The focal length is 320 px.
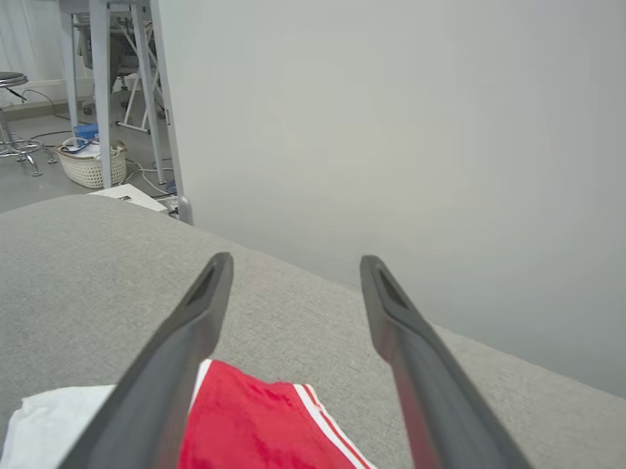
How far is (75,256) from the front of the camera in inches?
14.25

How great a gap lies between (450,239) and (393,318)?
0.469 m

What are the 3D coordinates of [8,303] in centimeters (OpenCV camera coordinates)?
(-30.4, 6.9, 28.7)

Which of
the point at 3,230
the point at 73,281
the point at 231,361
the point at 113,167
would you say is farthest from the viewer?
the point at 113,167

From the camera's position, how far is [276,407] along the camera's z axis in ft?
0.726

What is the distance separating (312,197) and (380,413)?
420mm

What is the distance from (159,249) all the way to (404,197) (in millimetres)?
370

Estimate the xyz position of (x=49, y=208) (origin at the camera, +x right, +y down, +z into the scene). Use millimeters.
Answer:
(-428, -42, 476)

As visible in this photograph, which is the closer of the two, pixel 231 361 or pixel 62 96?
pixel 231 361

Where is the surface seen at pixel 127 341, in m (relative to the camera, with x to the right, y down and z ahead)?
(-0.162, 0.094, 0.266)

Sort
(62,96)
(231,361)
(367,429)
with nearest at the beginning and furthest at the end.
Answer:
(367,429)
(231,361)
(62,96)

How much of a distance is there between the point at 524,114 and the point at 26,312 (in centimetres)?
58.5

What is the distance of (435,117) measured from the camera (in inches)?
17.56

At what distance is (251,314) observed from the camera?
1.033ft

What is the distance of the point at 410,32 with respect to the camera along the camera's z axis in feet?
1.364

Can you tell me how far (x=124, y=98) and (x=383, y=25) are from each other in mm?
2727

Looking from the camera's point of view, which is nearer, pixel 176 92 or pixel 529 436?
pixel 529 436

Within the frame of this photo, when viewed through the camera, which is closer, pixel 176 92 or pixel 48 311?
pixel 48 311

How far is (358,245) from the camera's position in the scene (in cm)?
60.0

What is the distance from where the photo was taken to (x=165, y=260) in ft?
1.233

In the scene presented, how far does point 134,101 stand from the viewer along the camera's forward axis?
2.325 m

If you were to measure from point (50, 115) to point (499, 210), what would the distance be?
3323 mm

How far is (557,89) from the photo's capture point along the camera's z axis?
37.5 cm
